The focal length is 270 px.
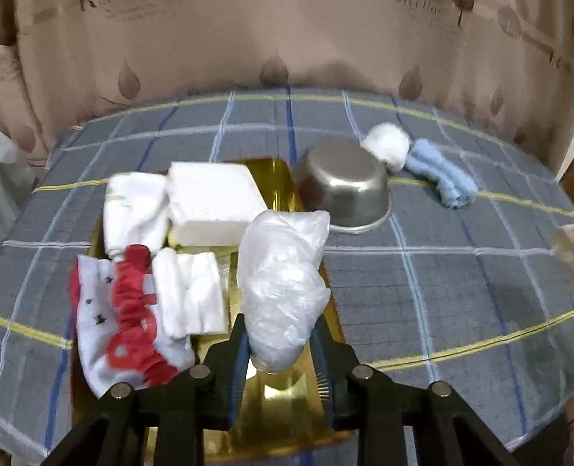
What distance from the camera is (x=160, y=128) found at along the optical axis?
1.221ft

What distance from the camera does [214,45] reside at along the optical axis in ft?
1.181

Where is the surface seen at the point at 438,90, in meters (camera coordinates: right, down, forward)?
(0.327, -0.312, 0.441)

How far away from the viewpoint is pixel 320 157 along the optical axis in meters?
0.266

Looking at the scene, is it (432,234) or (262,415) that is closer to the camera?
(262,415)

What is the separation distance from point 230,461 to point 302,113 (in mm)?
449

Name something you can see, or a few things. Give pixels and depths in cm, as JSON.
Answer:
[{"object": "plastic bag", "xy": [283, 280], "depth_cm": 10.9}]

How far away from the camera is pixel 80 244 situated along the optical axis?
0.744ft

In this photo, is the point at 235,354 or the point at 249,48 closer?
the point at 235,354

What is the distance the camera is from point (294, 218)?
0.129 meters

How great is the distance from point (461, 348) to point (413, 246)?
11.4 centimetres

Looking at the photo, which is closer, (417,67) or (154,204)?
(154,204)

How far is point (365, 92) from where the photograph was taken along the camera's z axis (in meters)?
0.465

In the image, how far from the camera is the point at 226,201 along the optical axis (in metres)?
0.189

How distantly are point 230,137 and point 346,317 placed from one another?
0.283 meters

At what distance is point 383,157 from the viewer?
0.292 metres

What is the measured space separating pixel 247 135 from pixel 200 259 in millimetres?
237

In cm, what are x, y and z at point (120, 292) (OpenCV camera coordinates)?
(-11.1, 3.8, 14.9)
